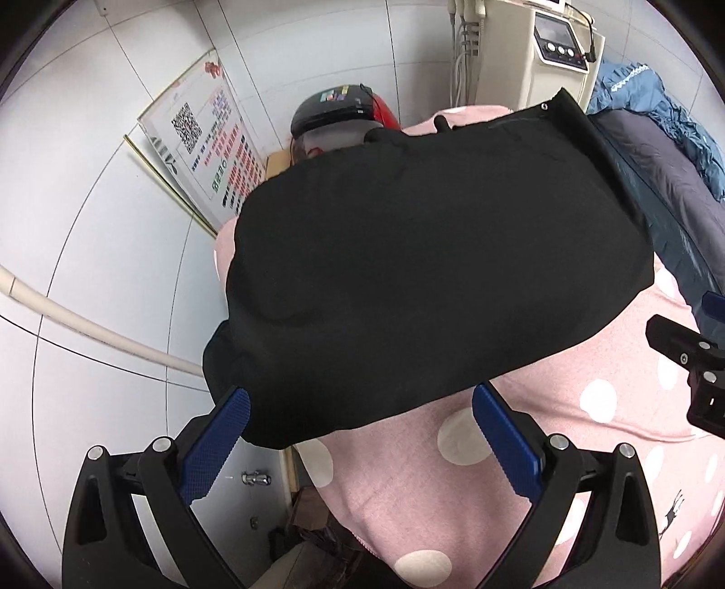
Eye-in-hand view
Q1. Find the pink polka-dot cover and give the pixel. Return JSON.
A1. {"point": [559, 400]}

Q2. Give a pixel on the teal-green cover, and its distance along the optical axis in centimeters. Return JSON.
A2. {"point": null, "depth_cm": null}

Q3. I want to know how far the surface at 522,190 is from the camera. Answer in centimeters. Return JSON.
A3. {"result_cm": 22.8}

